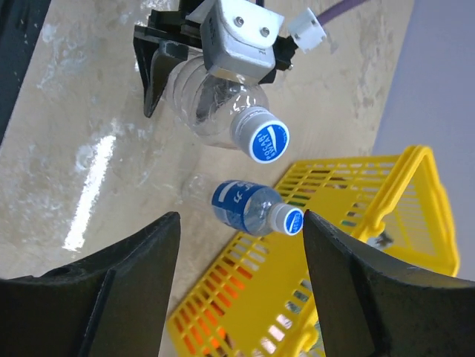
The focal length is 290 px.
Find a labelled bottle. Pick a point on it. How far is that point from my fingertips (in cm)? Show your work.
Where the fingertips would meet: pixel (240, 218), depth ~ 14.9 cm
Labelled bottle: pixel (245, 207), depth ~ 32.8 cm
Ahead = object depth - fingertip depth = 32.8 - 14.9 = 17.9 cm
Right of the fingertips ~ 0.3 cm
Down from the fingertips ~ 1.0 cm
Distance = sqrt(ahead**2 + right**2 + down**2) = sqrt(17.9**2 + 0.3**2 + 1.0**2) = 17.9 cm
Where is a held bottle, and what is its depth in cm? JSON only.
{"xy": [211, 111], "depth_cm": 20.4}
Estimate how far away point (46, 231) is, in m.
0.354
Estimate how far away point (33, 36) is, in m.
0.321
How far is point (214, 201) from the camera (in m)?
0.371
